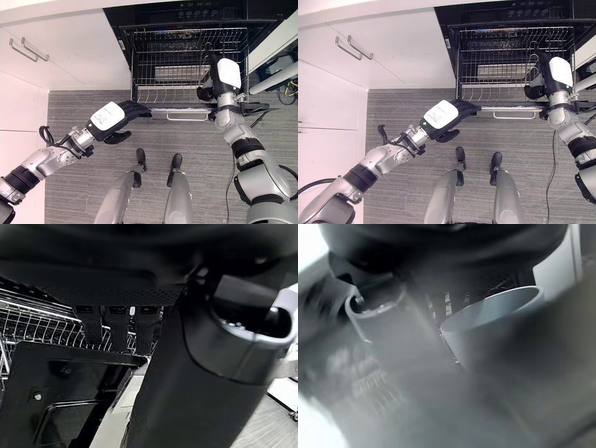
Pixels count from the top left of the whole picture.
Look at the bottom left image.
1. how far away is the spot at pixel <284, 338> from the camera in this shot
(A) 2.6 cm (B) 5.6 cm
(B) 5.6 cm
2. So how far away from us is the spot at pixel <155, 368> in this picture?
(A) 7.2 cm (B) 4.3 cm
(A) 7.2 cm
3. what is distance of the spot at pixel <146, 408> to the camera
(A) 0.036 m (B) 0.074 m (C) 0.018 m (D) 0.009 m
(B) 0.074 m
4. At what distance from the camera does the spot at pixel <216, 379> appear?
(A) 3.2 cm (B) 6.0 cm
(B) 6.0 cm
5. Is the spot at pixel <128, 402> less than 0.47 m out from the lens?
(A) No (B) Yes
(B) Yes
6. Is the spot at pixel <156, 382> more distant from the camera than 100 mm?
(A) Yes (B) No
(B) No
